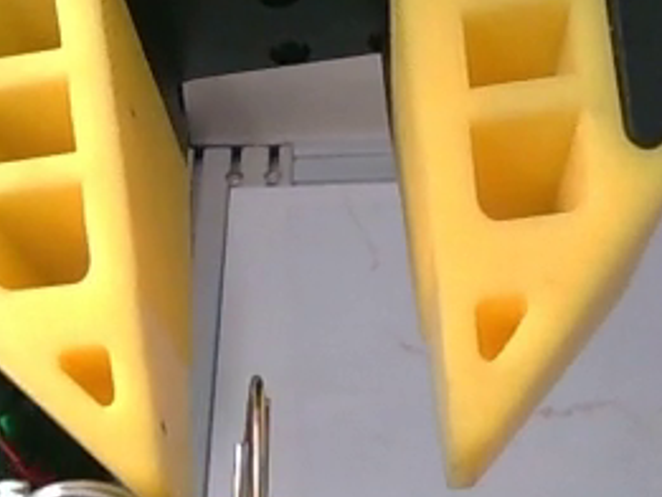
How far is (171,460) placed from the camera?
10.1 cm

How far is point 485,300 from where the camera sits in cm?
9.5

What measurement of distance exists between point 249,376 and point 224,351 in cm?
2.5

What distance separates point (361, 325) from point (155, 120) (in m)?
0.515

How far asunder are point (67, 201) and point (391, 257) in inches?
22.84

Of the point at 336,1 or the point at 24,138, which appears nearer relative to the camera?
the point at 24,138

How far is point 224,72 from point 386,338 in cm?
47.6

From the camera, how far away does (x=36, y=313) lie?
9.5cm

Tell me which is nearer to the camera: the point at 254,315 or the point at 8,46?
the point at 8,46

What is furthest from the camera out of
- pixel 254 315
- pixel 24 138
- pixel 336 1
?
pixel 254 315

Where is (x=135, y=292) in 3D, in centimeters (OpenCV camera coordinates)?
(-1.9, 0.4, 9.7)

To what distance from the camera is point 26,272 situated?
0.341 feet

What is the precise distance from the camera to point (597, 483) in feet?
1.832

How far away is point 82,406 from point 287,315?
544 mm

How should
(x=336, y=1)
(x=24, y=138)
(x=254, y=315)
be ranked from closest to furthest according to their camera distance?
(x=24, y=138), (x=336, y=1), (x=254, y=315)

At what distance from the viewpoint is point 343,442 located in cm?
57.5

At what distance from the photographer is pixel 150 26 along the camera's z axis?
13.4 cm

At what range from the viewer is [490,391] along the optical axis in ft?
0.310

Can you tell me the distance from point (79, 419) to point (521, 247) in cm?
4.5

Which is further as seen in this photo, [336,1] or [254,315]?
[254,315]

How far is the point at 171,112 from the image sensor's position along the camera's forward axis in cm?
14.3

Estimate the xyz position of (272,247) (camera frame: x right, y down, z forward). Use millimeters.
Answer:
(-41, -1, 682)

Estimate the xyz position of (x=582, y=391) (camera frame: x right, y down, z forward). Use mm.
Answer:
(145, 83, 599)
